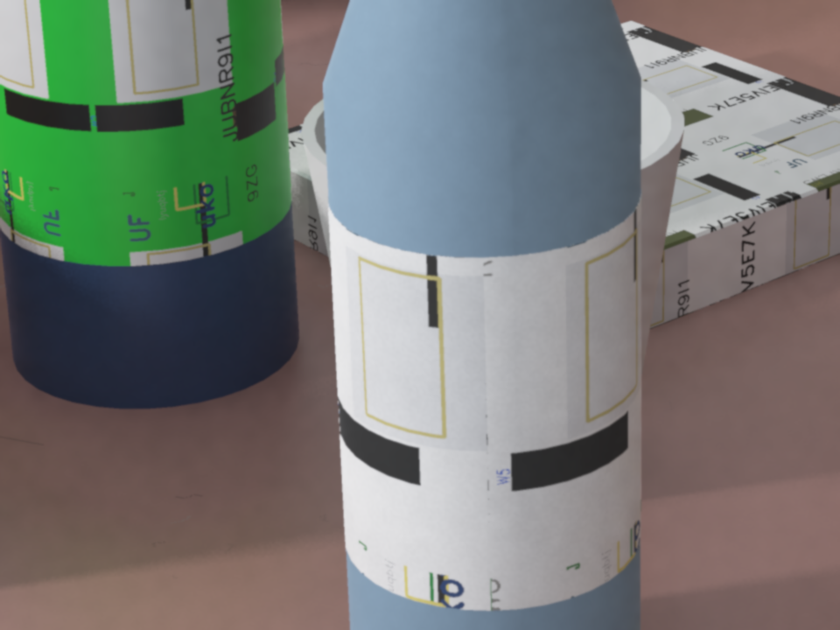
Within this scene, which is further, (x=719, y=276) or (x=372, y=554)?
(x=719, y=276)

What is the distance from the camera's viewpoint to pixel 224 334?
714mm

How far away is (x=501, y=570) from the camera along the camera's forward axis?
543mm

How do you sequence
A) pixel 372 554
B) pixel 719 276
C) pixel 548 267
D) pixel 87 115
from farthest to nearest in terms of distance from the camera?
pixel 719 276 > pixel 87 115 > pixel 372 554 > pixel 548 267

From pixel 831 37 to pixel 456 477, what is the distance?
44.8 centimetres

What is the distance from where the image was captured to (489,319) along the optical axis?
51.9 cm

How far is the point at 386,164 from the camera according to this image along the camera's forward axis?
1.682 feet

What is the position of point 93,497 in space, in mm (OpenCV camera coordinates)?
(-78, 44, 675)

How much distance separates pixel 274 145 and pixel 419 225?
0.20m

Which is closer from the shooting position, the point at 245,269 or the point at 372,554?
the point at 372,554

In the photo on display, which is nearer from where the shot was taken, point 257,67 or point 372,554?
point 372,554

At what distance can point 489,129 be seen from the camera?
19.84 inches

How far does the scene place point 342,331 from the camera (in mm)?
542

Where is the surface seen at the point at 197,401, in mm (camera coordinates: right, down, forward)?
(-57, 22, 717)

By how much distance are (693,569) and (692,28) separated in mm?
358

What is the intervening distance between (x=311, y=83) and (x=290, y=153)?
0.12m

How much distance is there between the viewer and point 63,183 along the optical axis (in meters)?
0.69

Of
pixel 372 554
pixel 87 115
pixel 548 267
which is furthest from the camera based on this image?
pixel 87 115

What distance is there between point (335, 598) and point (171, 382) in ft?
0.34

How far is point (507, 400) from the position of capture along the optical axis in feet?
1.73

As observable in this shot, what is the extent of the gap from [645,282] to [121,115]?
0.443 feet

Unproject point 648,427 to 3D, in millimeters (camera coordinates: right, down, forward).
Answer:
(57, 28, 698)

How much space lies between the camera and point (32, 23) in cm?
67.7
